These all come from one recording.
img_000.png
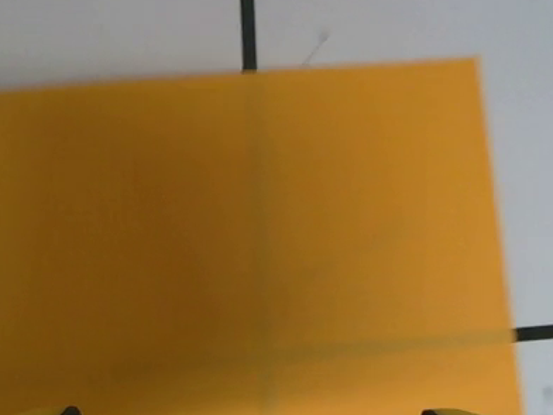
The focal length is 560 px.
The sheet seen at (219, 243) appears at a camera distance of 137 mm.
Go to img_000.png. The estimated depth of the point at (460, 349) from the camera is 151 mm.
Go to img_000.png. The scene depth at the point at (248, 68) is 142 mm.
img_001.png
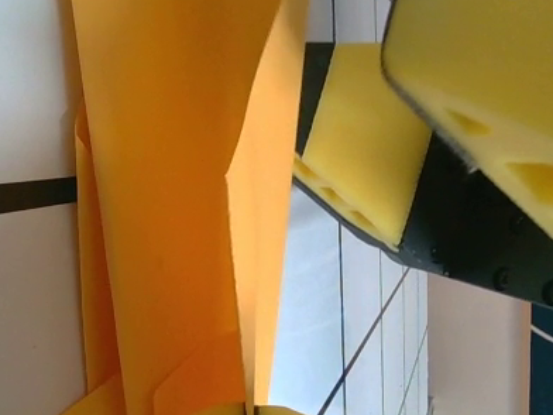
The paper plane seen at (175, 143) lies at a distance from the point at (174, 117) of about 5 mm.
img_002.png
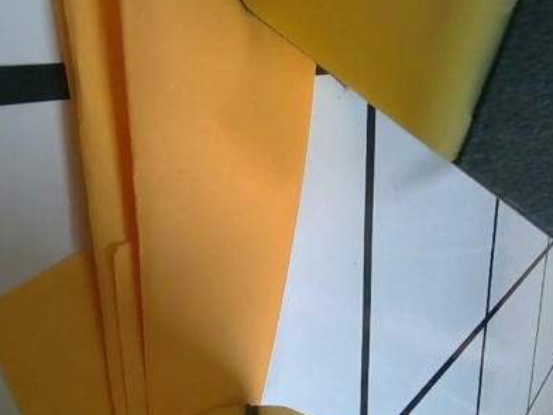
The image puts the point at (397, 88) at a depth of 64 mm.
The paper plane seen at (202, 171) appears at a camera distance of 80 mm.
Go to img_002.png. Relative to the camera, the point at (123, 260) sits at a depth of 71 mm.
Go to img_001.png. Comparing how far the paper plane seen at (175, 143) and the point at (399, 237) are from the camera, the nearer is the paper plane seen at (175, 143).
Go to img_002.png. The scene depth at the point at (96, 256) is 68 mm.
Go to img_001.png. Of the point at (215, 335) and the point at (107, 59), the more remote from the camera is the point at (215, 335).
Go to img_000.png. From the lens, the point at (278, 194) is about 141 mm away.
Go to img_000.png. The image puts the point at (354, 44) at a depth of 149 mm.
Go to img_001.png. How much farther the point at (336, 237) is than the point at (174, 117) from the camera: 143 mm.
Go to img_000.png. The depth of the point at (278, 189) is 142 mm.
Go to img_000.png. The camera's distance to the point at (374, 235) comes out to 147 mm.
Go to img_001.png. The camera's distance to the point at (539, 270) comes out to 138 mm.
